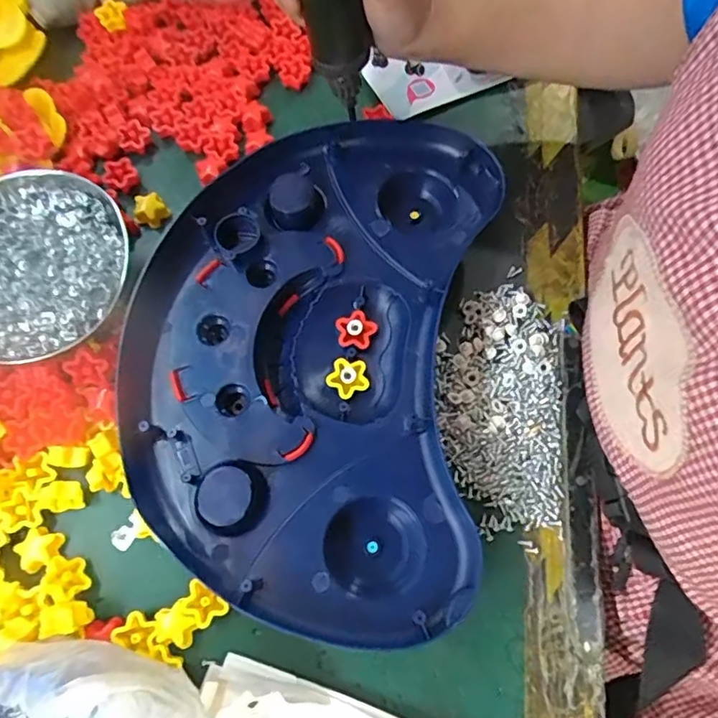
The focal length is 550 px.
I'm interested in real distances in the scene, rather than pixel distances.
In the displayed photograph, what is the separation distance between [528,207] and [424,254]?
0.109 metres

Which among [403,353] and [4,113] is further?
[4,113]

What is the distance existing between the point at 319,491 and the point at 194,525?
0.246 feet

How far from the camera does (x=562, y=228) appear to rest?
0.421 metres

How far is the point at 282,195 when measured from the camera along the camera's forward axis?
0.394 m

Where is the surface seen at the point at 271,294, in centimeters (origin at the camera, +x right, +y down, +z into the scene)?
(-5.8, -4.2, 36.3)

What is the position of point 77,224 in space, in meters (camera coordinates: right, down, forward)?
(-0.185, -0.089, 0.363)

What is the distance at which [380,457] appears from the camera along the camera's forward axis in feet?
1.083

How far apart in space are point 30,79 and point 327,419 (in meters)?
0.351

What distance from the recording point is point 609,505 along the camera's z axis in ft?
1.034

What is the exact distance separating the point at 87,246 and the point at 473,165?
0.885ft

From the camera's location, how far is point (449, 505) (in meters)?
0.319

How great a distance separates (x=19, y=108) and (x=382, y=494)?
0.375 metres

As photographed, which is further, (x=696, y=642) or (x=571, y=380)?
(x=571, y=380)

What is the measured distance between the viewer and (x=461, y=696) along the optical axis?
0.317m

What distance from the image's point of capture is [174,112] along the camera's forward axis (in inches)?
16.91

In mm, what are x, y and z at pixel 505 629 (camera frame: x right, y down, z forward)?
(87, 161, 327)

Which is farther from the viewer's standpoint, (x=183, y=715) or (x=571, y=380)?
(x=571, y=380)

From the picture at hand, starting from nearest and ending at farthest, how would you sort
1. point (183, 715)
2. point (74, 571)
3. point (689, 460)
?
point (689, 460), point (183, 715), point (74, 571)

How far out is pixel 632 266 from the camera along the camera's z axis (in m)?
0.279

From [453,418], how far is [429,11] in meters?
0.265

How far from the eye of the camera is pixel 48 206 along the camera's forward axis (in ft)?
1.194

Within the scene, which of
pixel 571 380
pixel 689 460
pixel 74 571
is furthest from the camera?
pixel 571 380
